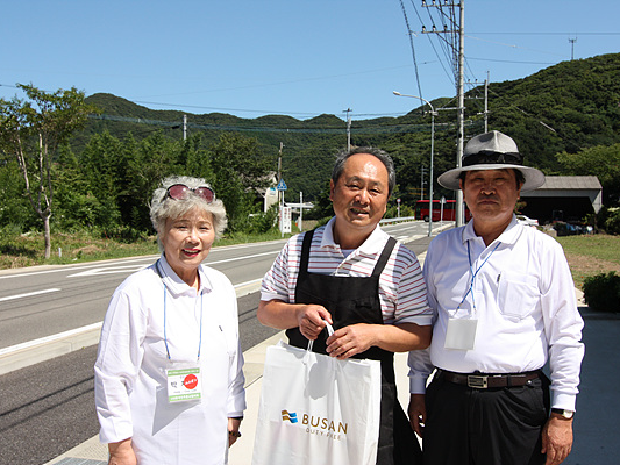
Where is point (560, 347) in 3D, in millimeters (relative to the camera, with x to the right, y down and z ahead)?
(991, 454, 1970)

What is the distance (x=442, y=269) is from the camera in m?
2.16

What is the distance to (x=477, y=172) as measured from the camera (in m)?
2.18

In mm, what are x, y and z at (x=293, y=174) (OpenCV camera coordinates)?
(-2561, -9051, 78524)

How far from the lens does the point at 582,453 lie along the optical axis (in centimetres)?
342

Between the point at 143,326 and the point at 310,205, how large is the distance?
7660 centimetres

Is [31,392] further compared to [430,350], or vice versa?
[31,392]

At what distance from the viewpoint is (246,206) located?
122 feet

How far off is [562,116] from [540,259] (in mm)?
71425

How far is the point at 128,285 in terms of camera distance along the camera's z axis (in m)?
1.90

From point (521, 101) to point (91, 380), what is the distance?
70.0 m

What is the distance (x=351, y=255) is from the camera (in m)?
2.01

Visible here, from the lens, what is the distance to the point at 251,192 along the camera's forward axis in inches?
1606

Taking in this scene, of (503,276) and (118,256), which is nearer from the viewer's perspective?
(503,276)

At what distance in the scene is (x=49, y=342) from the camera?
6.56 meters

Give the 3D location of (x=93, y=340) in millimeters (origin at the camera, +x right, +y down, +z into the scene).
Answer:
(-2949, 1467, 6829)

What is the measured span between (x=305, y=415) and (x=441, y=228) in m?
43.8

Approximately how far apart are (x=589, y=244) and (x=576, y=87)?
52975mm

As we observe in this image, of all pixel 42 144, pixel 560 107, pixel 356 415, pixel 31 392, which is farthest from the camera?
pixel 560 107

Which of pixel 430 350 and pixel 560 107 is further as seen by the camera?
pixel 560 107

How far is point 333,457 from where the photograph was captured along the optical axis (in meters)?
1.80

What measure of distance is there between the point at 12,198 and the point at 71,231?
306cm

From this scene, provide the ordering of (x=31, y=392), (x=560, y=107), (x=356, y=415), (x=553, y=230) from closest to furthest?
(x=356, y=415)
(x=31, y=392)
(x=553, y=230)
(x=560, y=107)
